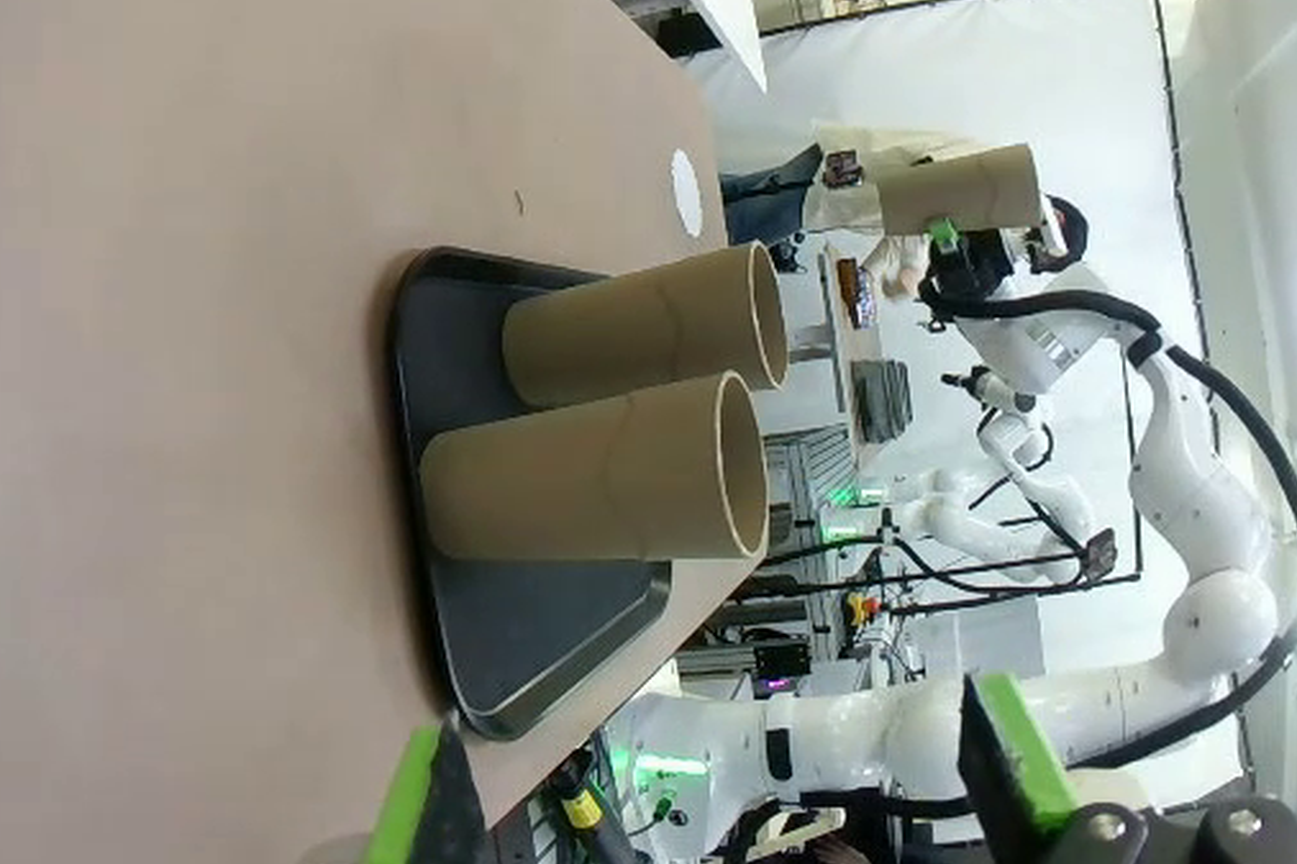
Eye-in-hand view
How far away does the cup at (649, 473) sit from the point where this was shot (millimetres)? 384 millimetres
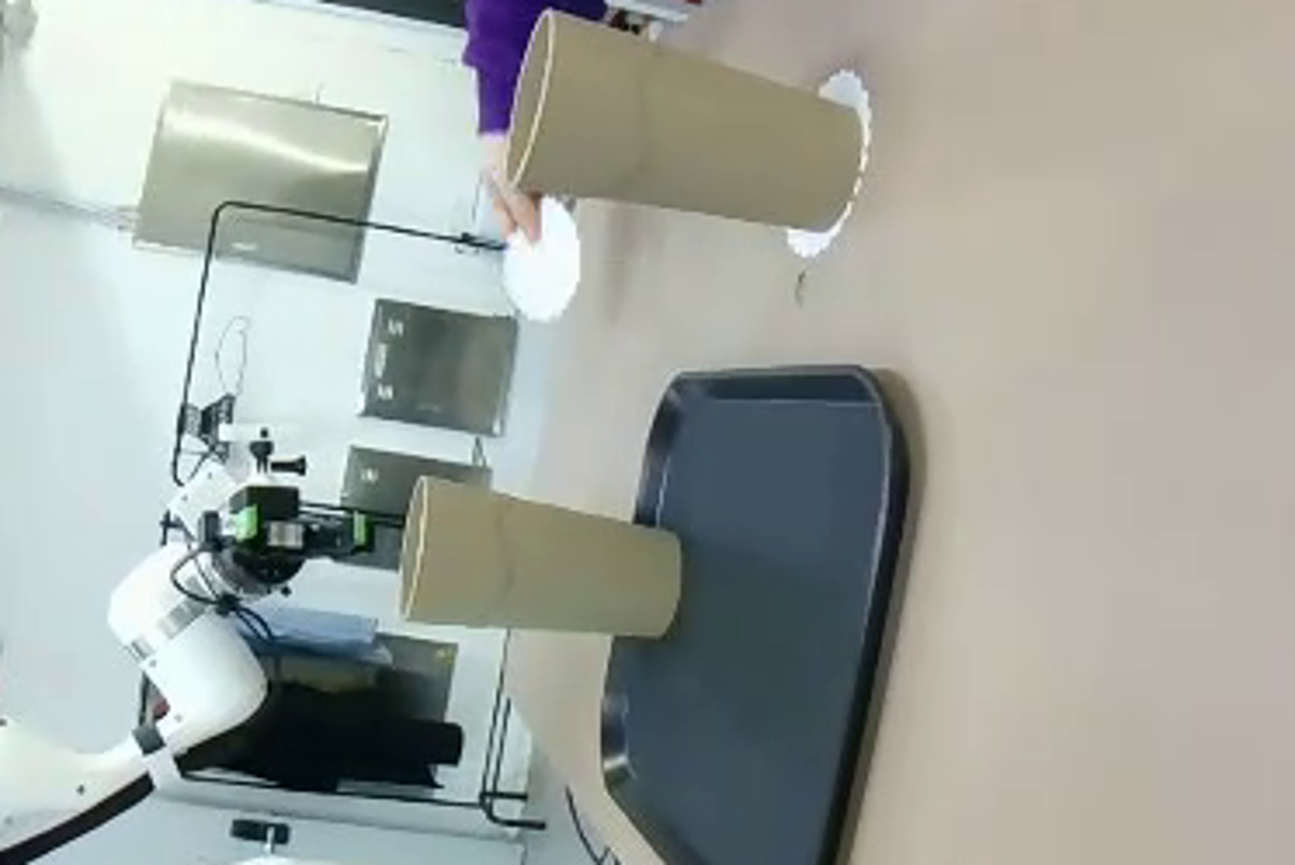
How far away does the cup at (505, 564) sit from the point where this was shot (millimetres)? 699 millimetres
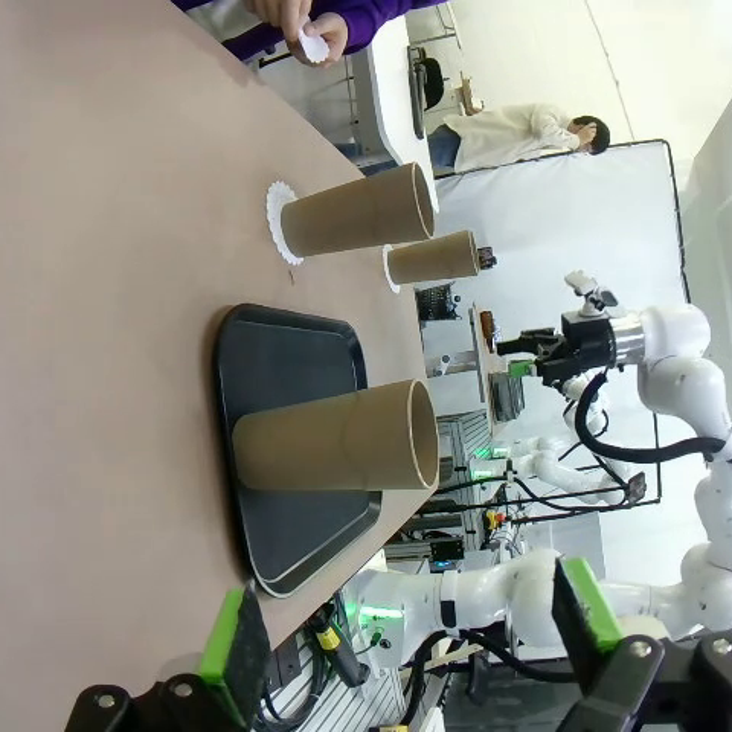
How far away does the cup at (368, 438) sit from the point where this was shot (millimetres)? 384 millimetres
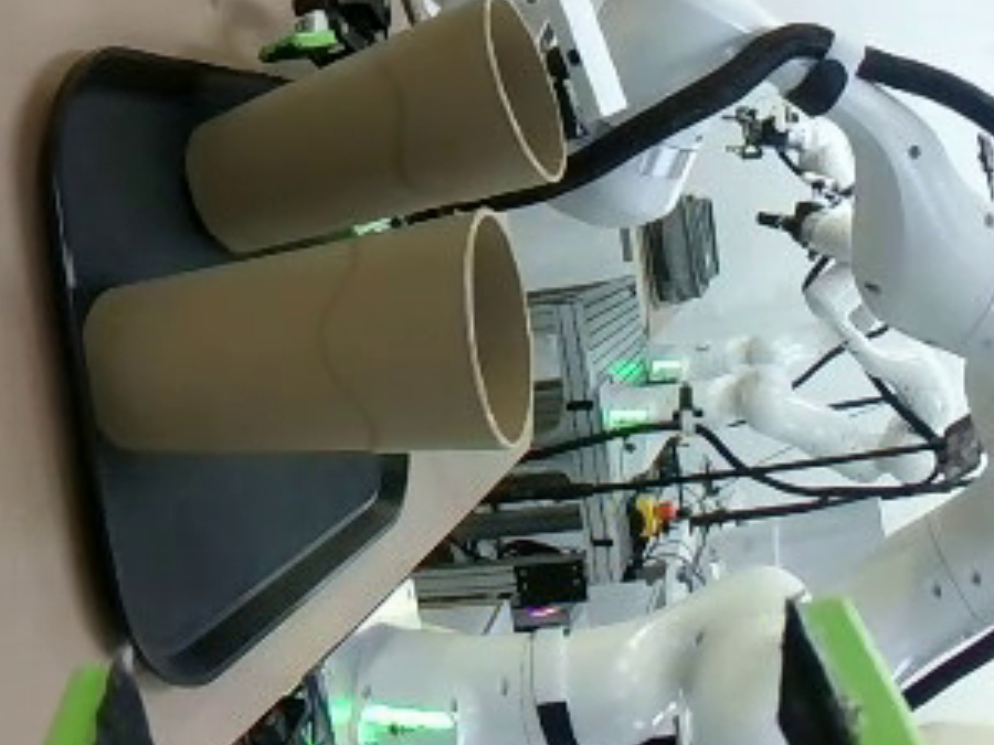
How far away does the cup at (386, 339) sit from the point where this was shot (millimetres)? 383 millimetres
